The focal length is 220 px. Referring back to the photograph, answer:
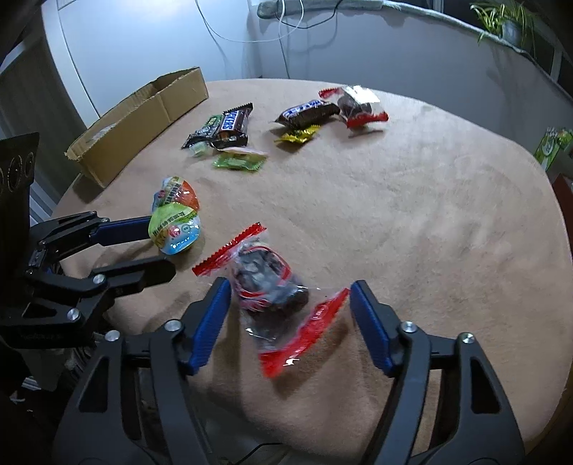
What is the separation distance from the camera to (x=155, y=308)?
5.09 inches

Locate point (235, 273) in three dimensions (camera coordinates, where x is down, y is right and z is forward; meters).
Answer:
(0.027, -0.030, 0.117)

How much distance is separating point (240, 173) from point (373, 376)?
19.1cm

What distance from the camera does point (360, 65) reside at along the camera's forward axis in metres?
0.546

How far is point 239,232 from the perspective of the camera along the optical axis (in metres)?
0.159

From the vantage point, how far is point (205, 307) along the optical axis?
87 mm

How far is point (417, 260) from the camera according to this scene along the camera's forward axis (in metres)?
0.130

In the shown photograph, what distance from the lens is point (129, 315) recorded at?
126 millimetres

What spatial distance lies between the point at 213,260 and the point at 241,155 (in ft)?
0.394

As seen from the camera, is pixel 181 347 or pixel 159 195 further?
pixel 159 195

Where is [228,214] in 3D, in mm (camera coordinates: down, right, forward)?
(-9, -49, 170)

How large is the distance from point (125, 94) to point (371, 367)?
0.619 metres

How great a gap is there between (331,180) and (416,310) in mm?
122

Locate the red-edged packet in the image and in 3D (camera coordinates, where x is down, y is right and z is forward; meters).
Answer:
[272, 286], at (0.031, -0.009, 0.109)

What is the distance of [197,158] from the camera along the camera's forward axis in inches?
8.67

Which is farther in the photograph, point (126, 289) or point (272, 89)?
point (272, 89)

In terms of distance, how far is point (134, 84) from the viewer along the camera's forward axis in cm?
34.0

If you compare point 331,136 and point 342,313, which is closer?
point 342,313
